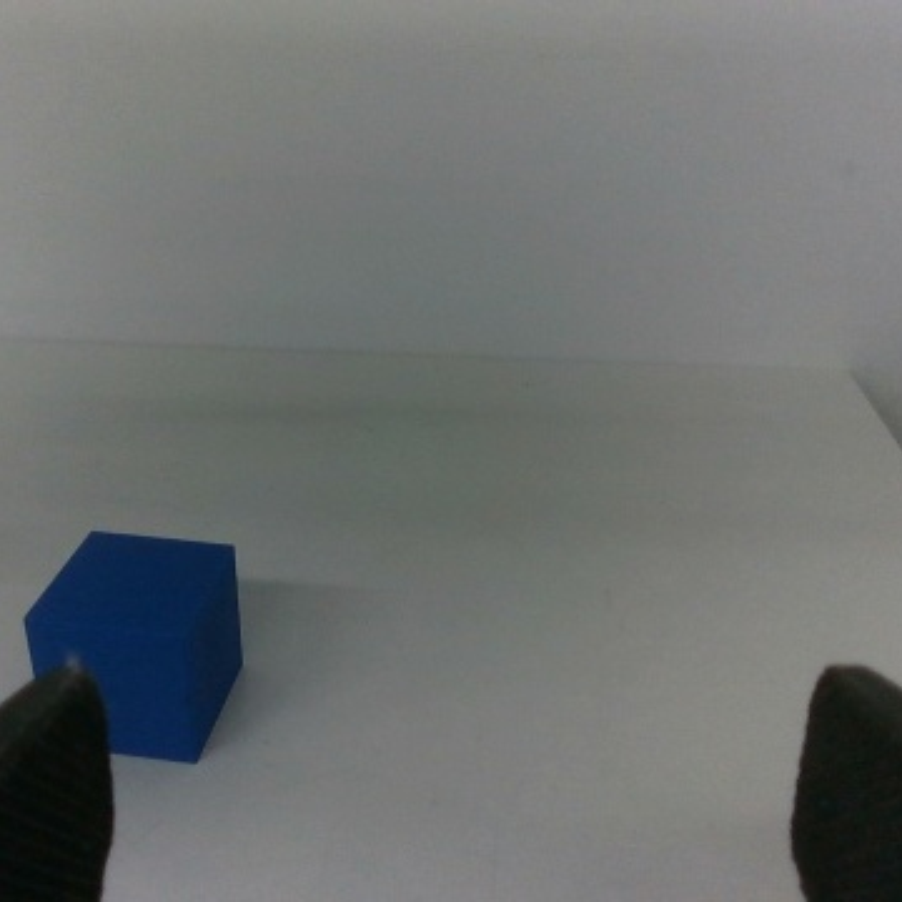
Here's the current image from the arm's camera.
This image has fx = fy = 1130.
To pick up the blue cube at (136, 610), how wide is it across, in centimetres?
Somewhere near 7.3 centimetres.
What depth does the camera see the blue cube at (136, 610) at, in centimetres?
It's roughly 34.5 centimetres from the lens.
